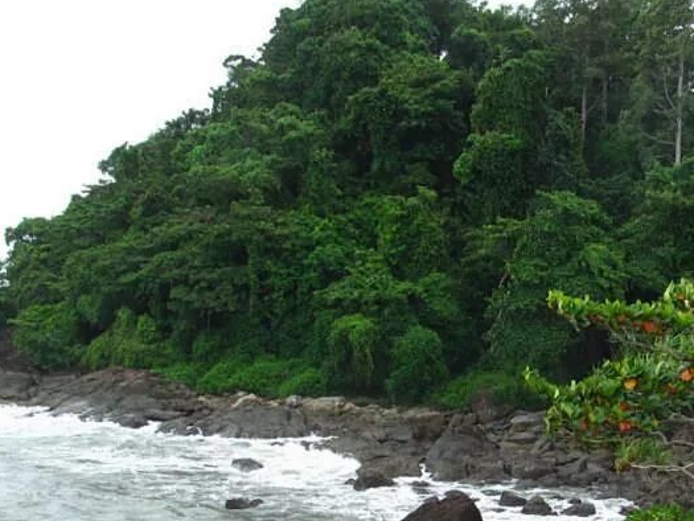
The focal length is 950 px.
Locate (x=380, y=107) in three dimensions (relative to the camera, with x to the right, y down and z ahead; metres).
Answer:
(1.20, -5.03, 32.52)

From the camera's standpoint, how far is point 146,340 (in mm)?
33146

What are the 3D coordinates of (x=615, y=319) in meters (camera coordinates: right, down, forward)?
(1.84, 0.39, 6.36)

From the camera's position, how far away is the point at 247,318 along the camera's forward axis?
3139 centimetres

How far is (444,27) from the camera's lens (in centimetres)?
4033

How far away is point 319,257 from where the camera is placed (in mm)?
29891

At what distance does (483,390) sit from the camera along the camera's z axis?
25982 mm

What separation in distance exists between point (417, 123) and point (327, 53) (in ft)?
16.5

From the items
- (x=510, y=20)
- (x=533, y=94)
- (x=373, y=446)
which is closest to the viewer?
(x=373, y=446)

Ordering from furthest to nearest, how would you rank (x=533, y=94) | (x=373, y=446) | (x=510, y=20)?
(x=510, y=20) > (x=533, y=94) > (x=373, y=446)

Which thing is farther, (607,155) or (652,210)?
(607,155)

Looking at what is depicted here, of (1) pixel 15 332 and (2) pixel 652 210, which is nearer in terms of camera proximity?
(2) pixel 652 210

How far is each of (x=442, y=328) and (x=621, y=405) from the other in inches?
872

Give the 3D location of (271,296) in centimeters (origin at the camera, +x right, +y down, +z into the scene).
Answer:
(-226, 117, 3069)

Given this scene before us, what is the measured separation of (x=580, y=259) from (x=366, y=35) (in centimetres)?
1408

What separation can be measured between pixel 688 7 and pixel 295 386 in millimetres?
17578

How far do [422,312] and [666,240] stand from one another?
748 cm

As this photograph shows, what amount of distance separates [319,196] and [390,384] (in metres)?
7.71

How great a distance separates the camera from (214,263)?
31777mm

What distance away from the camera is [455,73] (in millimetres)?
33270

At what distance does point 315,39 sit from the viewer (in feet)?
122

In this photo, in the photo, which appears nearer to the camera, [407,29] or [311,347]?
[311,347]

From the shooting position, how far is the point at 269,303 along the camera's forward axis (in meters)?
30.8
